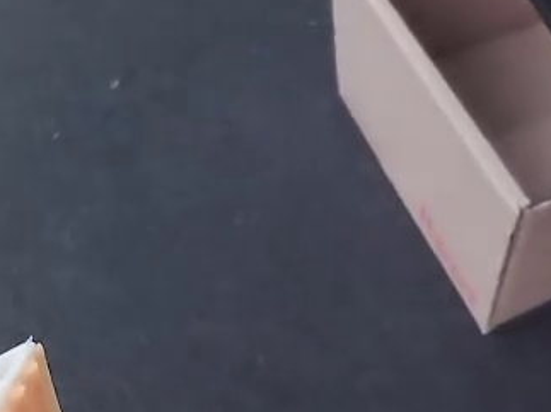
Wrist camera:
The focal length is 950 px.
Q: Which is further into the scene, the surface at (469, 320) or the surface at (62, 84)?
A: The surface at (62, 84).
Q: Less than 1 m between the lens and the surface at (106, 82)? (yes/no)
A: Yes.
Q: What's the range from the camera to the surface at (190, 143)?
A: Approx. 0.395 m.
Q: Looking at this photo, what's the depth of the surface at (63, 176)?
A: Approx. 0.392 m.
Q: In the actual world, the surface at (179, 155) is how far from the surface at (53, 334)?
A: Approx. 0.093 m.
Q: How far would I have to move to get from the surface at (469, 320) to the surface at (63, 176) in a straight line?
A: Approx. 0.179 m.
Q: Give the depth of the surface at (53, 334) relative to the camera.
A: Approx. 0.355 m.
